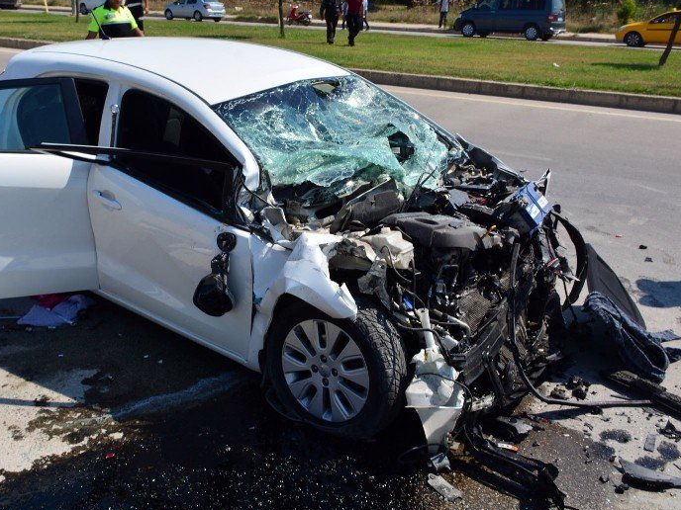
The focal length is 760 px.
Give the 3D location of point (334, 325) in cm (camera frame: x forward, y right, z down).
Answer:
(344, -3, 32)

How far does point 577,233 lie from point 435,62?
13732 mm

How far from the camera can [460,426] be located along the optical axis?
11.4 ft

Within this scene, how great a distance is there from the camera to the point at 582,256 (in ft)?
15.5

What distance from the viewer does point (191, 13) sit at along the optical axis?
42.3m

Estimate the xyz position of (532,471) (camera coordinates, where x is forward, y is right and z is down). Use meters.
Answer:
(3.32, 0.82, 0.93)

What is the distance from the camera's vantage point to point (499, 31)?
3101 cm

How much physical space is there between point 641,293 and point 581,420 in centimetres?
187

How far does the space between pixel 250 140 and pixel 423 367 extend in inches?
60.1

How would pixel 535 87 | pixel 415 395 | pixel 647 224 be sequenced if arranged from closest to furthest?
pixel 415 395
pixel 647 224
pixel 535 87

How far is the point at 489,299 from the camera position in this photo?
3.70 meters

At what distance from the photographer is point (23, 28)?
1000 inches

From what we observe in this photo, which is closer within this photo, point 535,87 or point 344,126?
point 344,126

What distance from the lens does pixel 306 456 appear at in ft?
11.6

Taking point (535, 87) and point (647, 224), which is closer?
point (647, 224)

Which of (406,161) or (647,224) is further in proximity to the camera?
(647,224)

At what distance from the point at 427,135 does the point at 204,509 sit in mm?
2849

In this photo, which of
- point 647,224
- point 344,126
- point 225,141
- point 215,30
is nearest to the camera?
point 225,141

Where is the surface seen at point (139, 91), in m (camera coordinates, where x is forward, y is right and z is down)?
(4.23, -1.15, -0.93)

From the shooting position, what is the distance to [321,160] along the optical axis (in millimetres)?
4114

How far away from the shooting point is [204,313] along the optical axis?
394 centimetres

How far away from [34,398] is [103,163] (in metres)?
1.34

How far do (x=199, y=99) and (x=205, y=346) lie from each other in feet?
4.40
